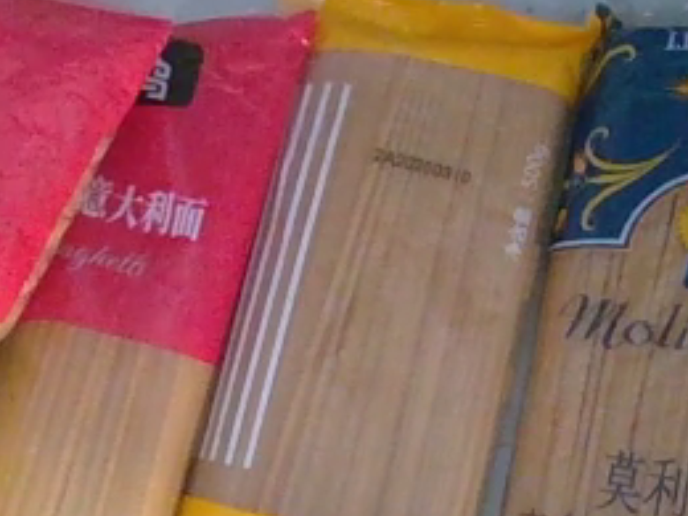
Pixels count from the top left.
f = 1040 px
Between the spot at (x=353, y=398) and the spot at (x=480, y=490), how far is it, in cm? 4.1 centimetres
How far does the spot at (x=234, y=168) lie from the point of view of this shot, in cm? Roughly 28.3 centimetres from the viewpoint.
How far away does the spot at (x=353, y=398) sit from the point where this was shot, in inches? Approximately 10.6 inches.
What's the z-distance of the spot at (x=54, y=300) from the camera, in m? 0.272 metres, roughly.
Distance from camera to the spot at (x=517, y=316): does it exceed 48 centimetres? nope
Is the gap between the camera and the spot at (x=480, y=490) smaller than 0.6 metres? yep
